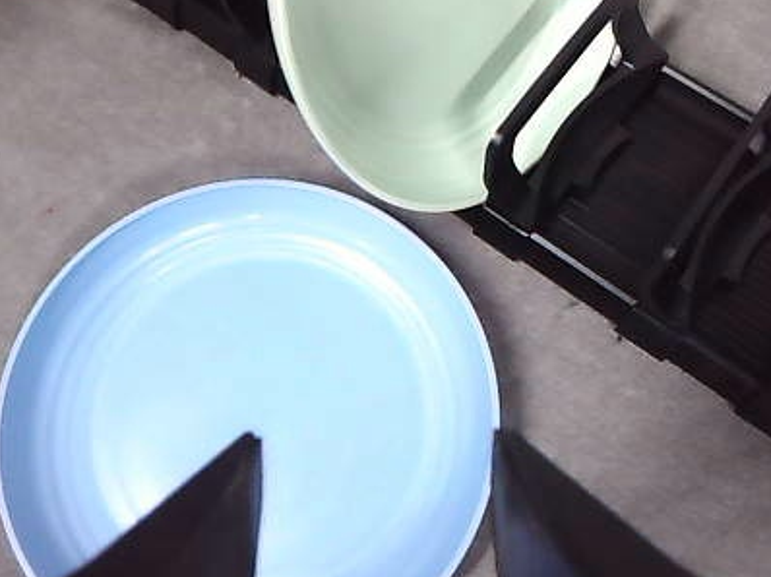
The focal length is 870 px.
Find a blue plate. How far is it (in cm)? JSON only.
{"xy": [250, 417], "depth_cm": 36.7}
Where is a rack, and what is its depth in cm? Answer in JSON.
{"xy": [744, 275], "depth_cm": 37.4}
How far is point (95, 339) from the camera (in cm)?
37.3
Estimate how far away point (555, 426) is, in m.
0.365
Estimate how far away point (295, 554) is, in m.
0.347
